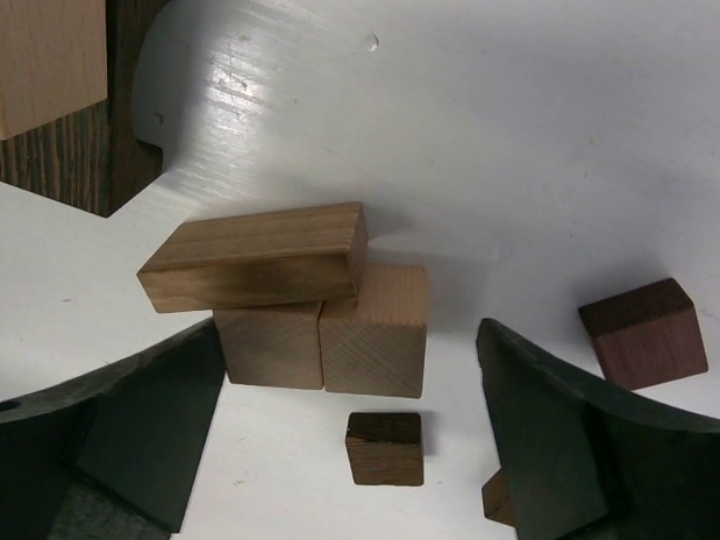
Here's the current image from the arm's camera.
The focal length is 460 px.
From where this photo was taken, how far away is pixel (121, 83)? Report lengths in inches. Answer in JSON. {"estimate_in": 3.9}
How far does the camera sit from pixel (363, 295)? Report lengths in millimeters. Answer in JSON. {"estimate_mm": 132}
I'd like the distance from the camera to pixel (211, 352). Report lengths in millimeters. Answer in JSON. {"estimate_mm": 134}
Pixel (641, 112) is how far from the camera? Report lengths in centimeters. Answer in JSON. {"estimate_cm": 11.4}
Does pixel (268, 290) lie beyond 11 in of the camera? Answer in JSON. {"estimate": false}
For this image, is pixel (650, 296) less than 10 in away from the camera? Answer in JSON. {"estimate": true}
